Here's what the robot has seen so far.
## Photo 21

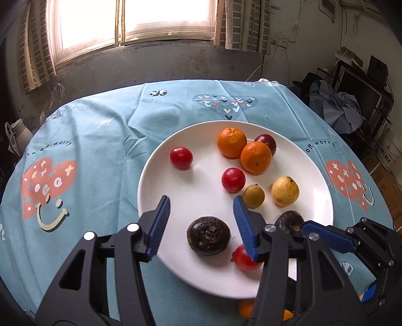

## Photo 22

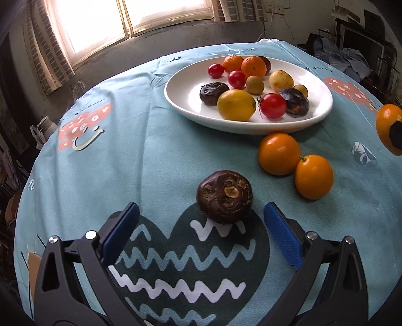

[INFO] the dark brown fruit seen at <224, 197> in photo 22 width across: 4.2 cm
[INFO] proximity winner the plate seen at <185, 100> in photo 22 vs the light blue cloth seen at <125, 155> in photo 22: the light blue cloth
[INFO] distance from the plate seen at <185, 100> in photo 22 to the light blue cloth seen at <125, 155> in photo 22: 11.3 cm
